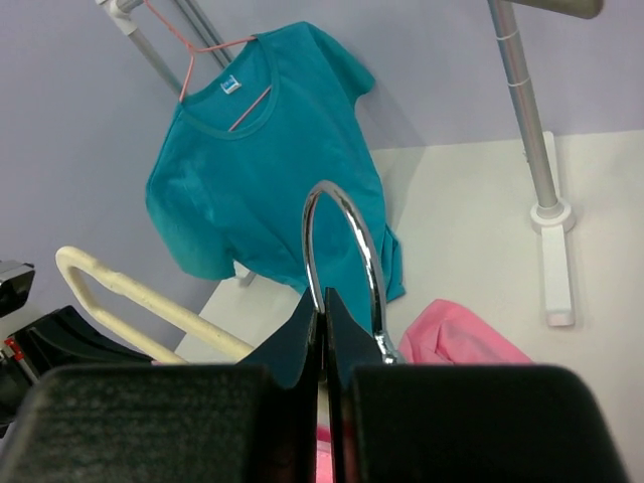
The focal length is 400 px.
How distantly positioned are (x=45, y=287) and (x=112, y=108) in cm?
34.7

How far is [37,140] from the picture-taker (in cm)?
65.1

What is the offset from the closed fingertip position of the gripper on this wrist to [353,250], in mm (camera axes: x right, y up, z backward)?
(54, 11, -593)

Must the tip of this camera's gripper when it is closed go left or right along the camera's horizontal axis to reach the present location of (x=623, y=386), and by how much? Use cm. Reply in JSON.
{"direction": "right", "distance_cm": 2.6}

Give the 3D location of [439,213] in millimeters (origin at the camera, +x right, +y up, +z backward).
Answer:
(206, 58, -717)

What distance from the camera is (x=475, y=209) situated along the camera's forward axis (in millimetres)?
680

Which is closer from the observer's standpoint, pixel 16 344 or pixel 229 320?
pixel 16 344

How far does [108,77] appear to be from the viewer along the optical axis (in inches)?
28.41

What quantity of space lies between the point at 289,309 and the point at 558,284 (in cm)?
50.2

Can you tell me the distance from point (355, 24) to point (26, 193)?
0.632m

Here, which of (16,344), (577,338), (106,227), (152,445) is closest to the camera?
(152,445)

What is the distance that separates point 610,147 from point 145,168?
838mm

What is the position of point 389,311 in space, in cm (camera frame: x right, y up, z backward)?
(10.3, -10.6, -63.8)

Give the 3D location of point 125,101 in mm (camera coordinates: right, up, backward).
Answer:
(-385, 278, -749)

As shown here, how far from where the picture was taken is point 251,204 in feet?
2.165

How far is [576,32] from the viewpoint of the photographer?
1.806ft

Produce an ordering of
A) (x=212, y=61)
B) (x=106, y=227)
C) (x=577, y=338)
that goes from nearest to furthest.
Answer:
(x=577, y=338) → (x=106, y=227) → (x=212, y=61)

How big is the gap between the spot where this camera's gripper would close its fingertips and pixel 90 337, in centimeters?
31.5

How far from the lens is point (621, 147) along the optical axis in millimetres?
613

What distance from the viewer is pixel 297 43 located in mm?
654

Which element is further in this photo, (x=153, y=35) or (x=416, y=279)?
(x=153, y=35)

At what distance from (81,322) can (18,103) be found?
0.473m

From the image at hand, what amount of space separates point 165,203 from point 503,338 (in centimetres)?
51.0

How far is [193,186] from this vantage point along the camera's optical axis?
0.598 m

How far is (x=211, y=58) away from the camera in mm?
883

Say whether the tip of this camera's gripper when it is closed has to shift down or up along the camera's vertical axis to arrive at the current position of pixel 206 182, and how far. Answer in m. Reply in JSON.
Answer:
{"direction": "up", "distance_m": 0.117}

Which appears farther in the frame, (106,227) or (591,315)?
(106,227)
